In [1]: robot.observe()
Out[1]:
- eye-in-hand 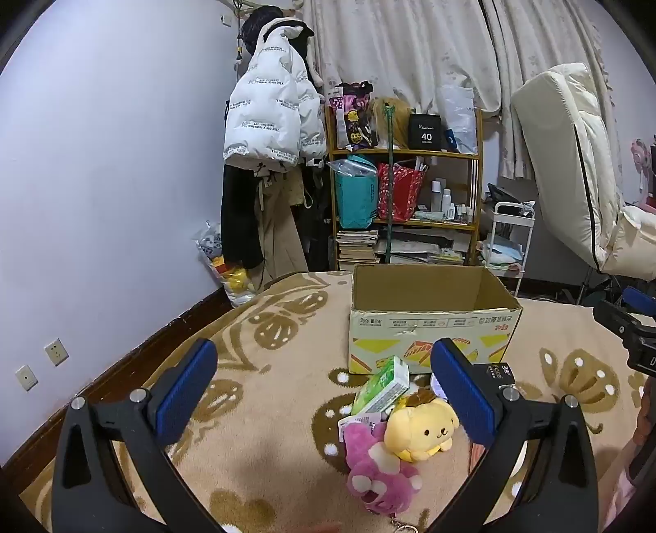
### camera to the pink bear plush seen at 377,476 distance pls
around 17.4 cm

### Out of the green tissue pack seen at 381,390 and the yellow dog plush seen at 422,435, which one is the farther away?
the green tissue pack

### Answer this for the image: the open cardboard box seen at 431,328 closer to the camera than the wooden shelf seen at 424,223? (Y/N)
Y

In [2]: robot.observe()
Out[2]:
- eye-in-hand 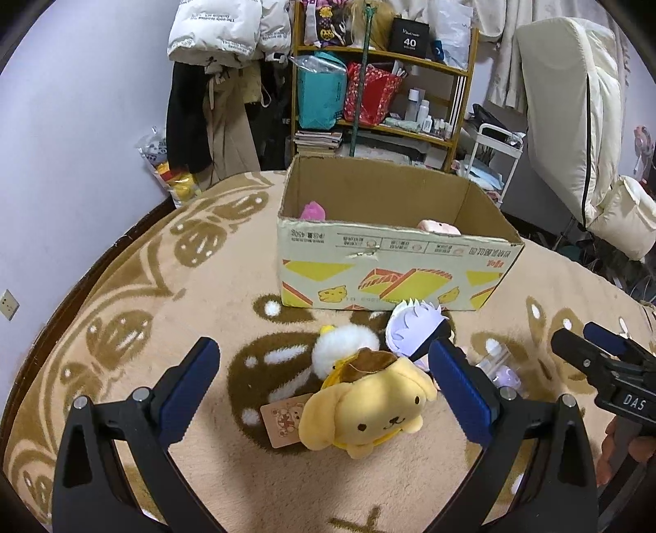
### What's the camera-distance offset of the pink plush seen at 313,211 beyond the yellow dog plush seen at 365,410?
around 14.5 cm

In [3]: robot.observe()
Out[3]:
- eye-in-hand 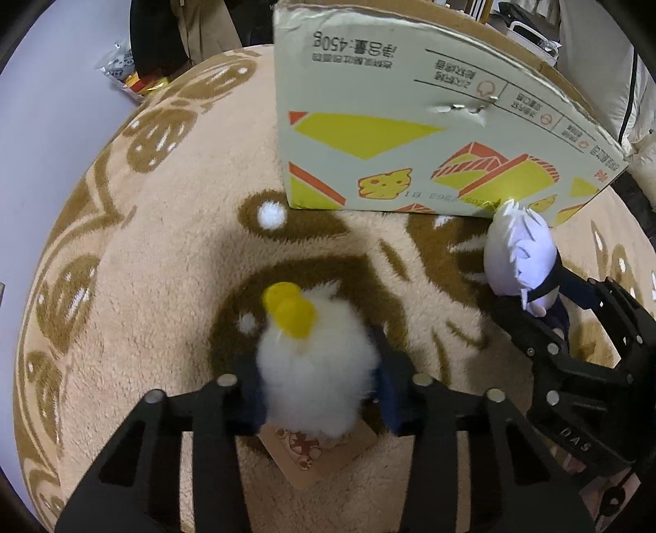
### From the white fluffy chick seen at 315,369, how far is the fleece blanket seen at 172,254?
around 11.4 cm

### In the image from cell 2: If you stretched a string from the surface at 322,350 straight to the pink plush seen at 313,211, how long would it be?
around 16.7 cm

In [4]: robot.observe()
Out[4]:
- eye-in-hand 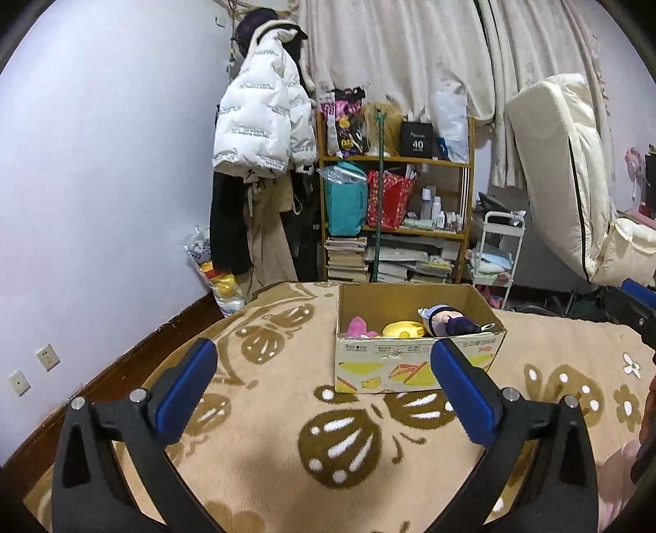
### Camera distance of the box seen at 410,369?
around 31.1 cm

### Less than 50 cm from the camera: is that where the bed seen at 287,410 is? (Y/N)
Y

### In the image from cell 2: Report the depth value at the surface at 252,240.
around 34.6 cm

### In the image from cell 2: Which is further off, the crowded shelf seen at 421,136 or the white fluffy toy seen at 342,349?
the crowded shelf

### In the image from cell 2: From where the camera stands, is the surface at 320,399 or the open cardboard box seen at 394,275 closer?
the surface at 320,399

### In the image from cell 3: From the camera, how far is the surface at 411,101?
around 7.3 cm

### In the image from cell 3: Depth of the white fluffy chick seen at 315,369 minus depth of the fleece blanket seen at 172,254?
around -4.9 cm

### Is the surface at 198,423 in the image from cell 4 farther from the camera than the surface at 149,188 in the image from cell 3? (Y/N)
Y

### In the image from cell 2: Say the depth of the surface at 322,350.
around 20.2 cm

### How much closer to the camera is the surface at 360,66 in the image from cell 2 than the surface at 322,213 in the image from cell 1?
58.0 cm

